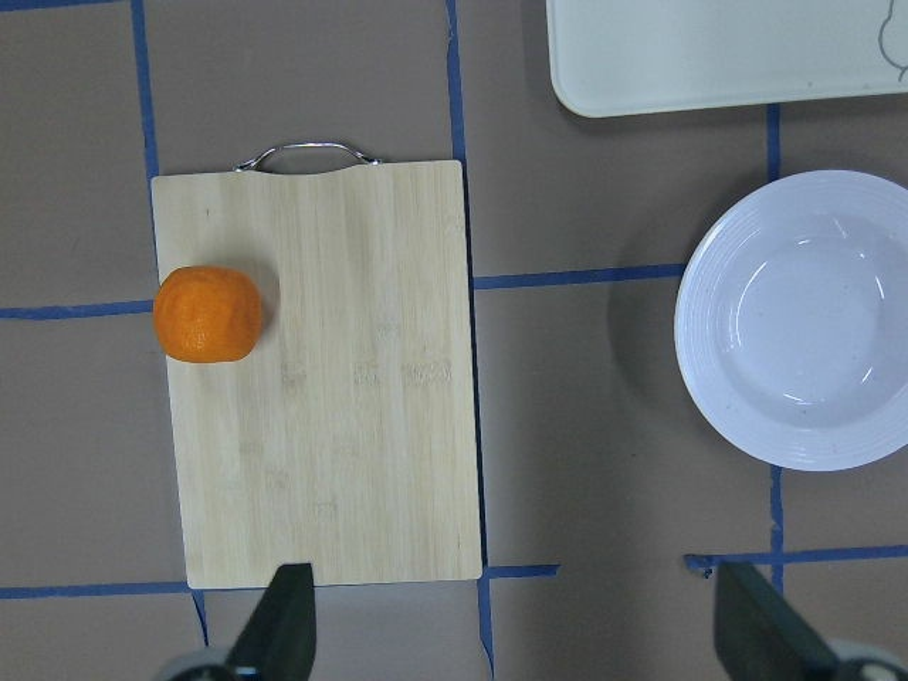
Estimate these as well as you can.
### Which is closer to the hand's fingertips, the plate @ column 792, row 308 or the orange @ column 206, row 312?
Pretty sure it's the orange.

